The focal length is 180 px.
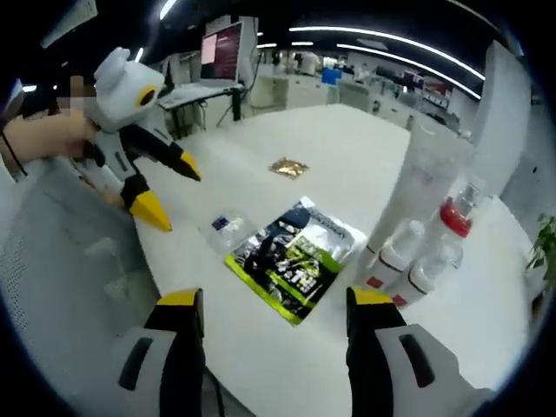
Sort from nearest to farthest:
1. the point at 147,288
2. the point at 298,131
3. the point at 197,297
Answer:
the point at 197,297 → the point at 147,288 → the point at 298,131

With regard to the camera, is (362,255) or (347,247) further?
(347,247)

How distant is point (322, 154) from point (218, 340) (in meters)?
0.43

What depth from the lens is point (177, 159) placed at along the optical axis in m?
0.20

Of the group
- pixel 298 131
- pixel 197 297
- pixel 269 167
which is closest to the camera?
pixel 197 297

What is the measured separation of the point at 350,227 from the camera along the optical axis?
26.1 cm

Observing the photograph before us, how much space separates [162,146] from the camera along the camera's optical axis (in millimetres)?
190

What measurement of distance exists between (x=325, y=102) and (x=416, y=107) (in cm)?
222.3

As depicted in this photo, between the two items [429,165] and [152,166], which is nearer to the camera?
[429,165]

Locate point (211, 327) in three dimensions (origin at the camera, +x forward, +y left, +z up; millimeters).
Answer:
(156, 67, -125)

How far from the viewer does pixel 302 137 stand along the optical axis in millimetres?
501

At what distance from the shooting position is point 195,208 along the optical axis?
28.3 cm

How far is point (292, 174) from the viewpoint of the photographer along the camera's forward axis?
0.36m

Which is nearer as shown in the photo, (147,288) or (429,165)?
(429,165)

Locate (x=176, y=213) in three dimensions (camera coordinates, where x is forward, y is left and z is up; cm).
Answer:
(27.5, 16.3, -0.7)

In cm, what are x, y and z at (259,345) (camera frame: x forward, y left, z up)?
(14.7, 1.6, -13.7)

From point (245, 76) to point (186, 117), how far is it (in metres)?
1.24

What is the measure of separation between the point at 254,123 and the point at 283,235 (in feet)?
1.59

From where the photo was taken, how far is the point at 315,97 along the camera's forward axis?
7.330ft

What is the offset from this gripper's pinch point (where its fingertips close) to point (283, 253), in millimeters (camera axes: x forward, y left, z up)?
(99, 1, 0)

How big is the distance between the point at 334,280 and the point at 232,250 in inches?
5.29

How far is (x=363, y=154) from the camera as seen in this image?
17.77 inches

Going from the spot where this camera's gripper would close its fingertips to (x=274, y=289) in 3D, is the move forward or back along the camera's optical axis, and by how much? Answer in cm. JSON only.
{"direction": "forward", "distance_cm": 6.4}

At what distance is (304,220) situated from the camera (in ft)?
0.87

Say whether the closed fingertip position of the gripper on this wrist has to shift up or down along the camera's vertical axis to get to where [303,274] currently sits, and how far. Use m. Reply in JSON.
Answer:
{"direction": "down", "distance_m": 0.022}

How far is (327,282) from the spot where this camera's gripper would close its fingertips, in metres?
0.09

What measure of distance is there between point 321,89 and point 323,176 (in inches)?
94.68
